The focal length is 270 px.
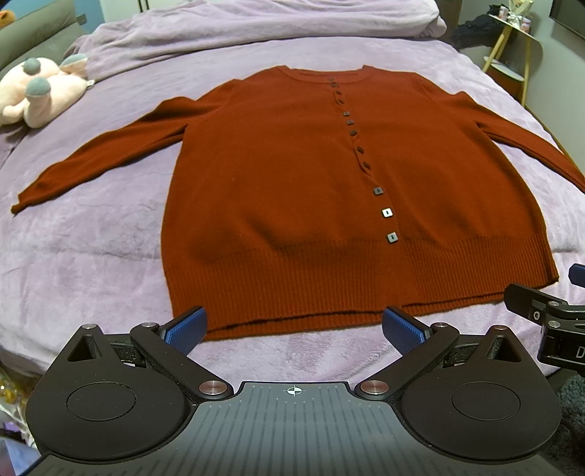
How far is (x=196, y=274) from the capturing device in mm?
257

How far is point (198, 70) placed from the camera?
1.919 ft

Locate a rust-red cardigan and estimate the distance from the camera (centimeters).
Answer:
(311, 190), 29.8 centimeters

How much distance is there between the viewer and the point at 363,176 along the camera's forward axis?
306mm

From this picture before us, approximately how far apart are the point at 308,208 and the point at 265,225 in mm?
49

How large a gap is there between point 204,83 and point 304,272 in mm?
515

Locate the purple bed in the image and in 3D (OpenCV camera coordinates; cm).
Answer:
(84, 256), at (-26.6, 1.9, 27.6)

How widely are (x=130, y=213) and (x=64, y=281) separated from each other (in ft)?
0.431

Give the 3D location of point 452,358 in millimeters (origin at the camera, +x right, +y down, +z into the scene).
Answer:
(57, 42, 79)

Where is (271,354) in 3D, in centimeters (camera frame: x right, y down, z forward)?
(-1.8, 9.7, 22.0)

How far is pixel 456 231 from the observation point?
0.266m

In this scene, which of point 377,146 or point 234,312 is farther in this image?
point 377,146

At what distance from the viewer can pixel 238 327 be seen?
232 mm

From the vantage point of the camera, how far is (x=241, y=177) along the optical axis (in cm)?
31.4

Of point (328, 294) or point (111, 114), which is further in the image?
point (111, 114)

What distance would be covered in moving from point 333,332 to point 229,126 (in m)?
0.323

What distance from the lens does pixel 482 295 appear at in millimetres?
235

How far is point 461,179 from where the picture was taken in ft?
0.990

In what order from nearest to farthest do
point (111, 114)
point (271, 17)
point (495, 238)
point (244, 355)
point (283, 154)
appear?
point (244, 355)
point (495, 238)
point (283, 154)
point (111, 114)
point (271, 17)
